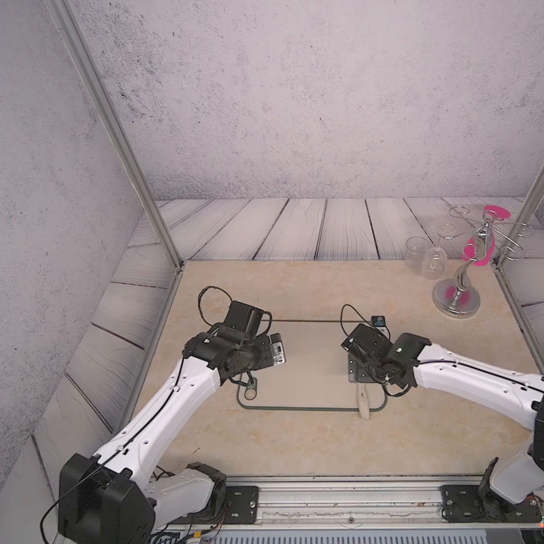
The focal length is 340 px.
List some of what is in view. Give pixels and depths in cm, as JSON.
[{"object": "clear drinking glass", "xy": [414, 246], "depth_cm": 121.9}, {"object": "chrome pink glass holder stand", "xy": [451, 298], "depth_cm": 111.8}, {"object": "clear wine glass", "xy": [434, 260], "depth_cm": 103.7}]
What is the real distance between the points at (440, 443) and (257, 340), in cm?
51.4
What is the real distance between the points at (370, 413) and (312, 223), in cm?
62.4
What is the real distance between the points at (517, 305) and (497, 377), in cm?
79.7
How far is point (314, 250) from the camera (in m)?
1.240
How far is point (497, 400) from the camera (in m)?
0.482
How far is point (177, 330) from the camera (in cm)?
105.5
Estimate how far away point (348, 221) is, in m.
1.145
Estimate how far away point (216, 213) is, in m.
1.124
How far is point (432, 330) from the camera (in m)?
1.055
